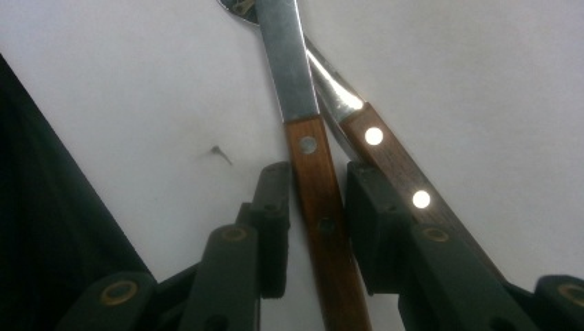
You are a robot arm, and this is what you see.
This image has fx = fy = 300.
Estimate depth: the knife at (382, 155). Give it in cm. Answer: 10.2cm
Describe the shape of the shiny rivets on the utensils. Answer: Round, like small discs
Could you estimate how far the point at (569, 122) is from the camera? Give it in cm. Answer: 11.2cm
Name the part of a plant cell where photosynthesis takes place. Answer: Photosynthesis takes place in the chloroplasts.
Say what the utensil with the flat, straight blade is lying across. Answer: It is lying across another shiny metal utensil with a brown handle.
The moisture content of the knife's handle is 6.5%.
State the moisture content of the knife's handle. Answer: The moisture content of the knife's handle is 6.5%.
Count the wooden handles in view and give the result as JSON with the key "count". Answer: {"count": 2}
